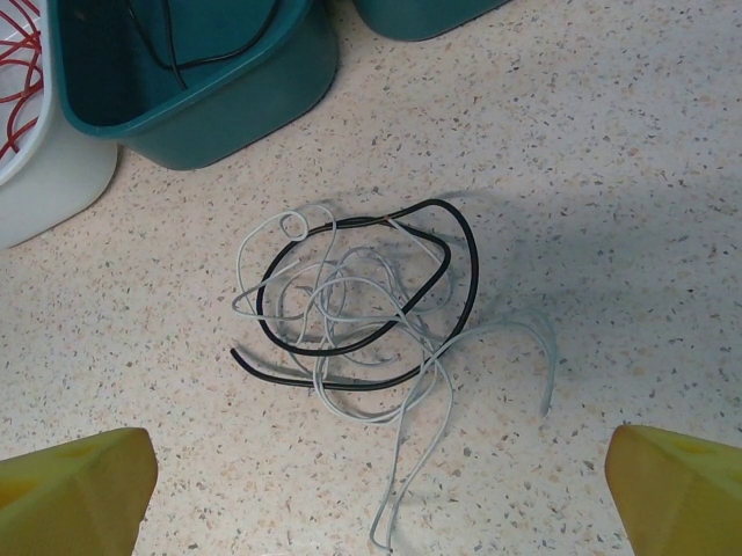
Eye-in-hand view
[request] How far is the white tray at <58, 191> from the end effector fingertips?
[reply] roughly 11.7 in
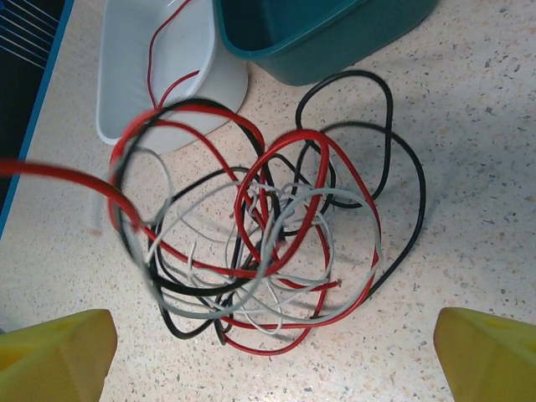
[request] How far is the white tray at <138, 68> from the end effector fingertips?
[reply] roughly 15.5 in
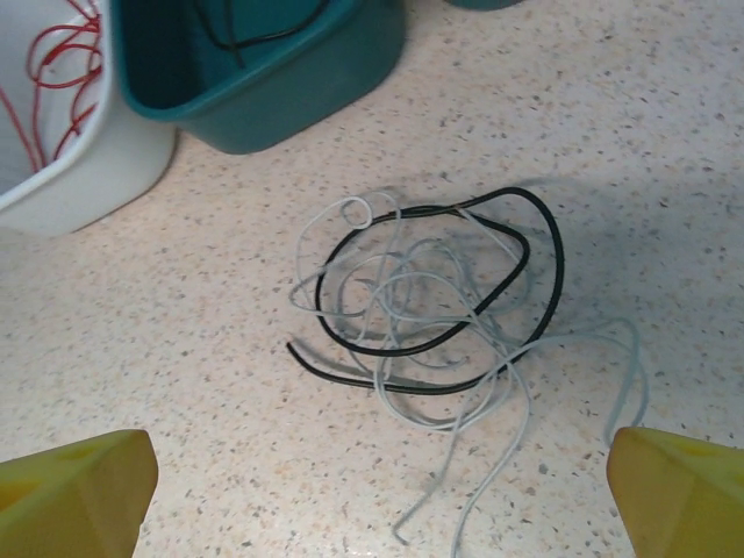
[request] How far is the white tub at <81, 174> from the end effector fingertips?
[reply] roughly 10.6 in
